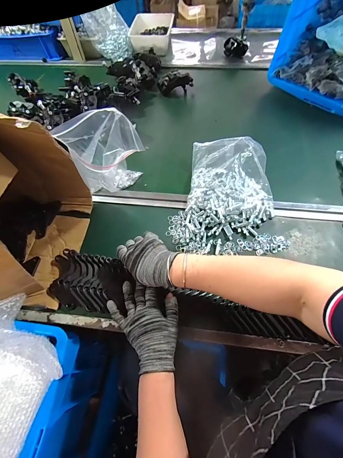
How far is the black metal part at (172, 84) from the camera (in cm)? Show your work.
Endpoints: (156, 83), (193, 83)
Physical size ≈ 12.3 cm
Size in pixels = 193 − 156 = 37 px
Focal length ≈ 240 px
Distance = focal length × physical size ÷ size in pixels = 240 × 12.3 ÷ 37 = 79.8 cm
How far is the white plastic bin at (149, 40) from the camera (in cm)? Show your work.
Endpoints: (129, 34), (170, 34)
Physical size ≈ 16.5 cm
Size in pixels = 170 − 129 = 41 px
Distance = focal length × physical size ÷ size in pixels = 240 × 16.5 ÷ 41 = 96.6 cm
